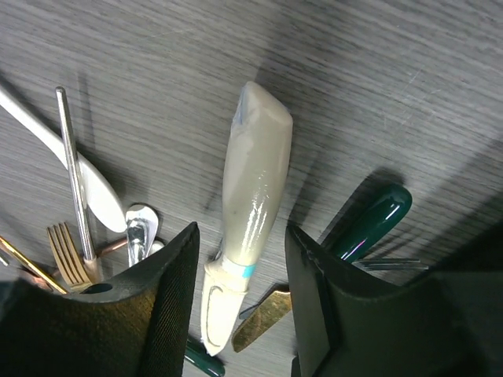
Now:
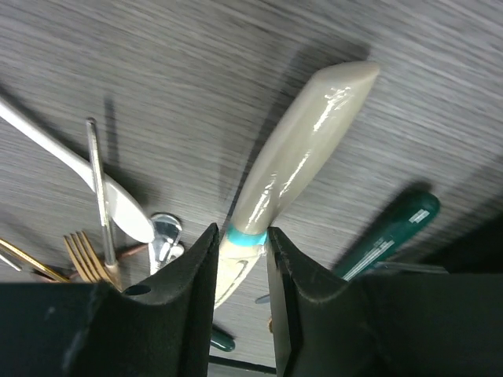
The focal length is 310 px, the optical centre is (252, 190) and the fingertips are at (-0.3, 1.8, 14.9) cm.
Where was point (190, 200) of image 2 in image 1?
[166, 189]
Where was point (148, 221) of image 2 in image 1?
[123, 210]
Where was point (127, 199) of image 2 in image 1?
[103, 184]
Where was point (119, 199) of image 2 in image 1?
[94, 184]
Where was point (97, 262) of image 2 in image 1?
[77, 259]
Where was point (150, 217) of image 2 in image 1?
[128, 208]
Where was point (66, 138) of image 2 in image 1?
[44, 115]
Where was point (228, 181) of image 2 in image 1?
[203, 168]
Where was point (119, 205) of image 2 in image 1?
[94, 191]
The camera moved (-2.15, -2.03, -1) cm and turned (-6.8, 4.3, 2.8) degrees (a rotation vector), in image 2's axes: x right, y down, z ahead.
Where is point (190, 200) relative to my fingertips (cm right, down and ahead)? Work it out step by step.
Same point in image 1: (166, 189)
Lens distortion: small
With the camera's turn undone = (166, 189) rotated by (6.8, -4.3, -2.8) degrees = (139, 156)
Parallax in x = 139 - 190 = -51 px
Pixels from centre = 139 - 252 = -113 px
Depth = (focal length * move right - pixels from centre * move ahead) / parallax = (310 * (-2.15) - (-113) * (-1)) / (-51) = (-666.5 - 113) / (-51) = -779.5 / (-51) = 15.3 cm
Right of the camera = (x - centre x) * depth / focal length = (190 - 252) * 15.3 / 310 = -3.1 cm
Down from the camera = (y - centre y) * depth / focal length = (200 - 190) * 15.3 / 310 = 0.5 cm
Offset = (right, down, depth) - fingertips = (-3.1, 0.5, 15.3) - (-0.3, 1.8, 14.9) = (-2.8, -1.3, 0.4) cm
Between the fingers? maybe
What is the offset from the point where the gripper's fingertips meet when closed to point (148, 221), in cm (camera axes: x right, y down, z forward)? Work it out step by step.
Same point in image 1: (123, 210)
Lens distortion: small
With the camera's turn undone = (123, 210) rotated by (6.8, -4.3, -2.8) degrees = (95, 180)
Parallax in x = 95 - 148 = -53 px
Pixels from centre = 95 - 252 = -157 px
Depth = (focal length * move right - pixels from centre * move ahead) / parallax = (310 * (-2.15) - (-157) * (-1)) / (-53) = (-666.5 - 157) / (-53) = -823.5 / (-53) = 15.5 cm
Right of the camera = (x - centre x) * depth / focal length = (148 - 252) * 15.5 / 310 = -5.2 cm
Down from the camera = (y - centre y) * depth / focal length = (221 - 190) * 15.5 / 310 = 1.6 cm
Offset = (right, down, depth) - fingertips = (-5.2, 1.6, 15.5) - (-0.3, 1.8, 14.9) = (-4.9, -0.2, 0.6) cm
Between the fingers? maybe
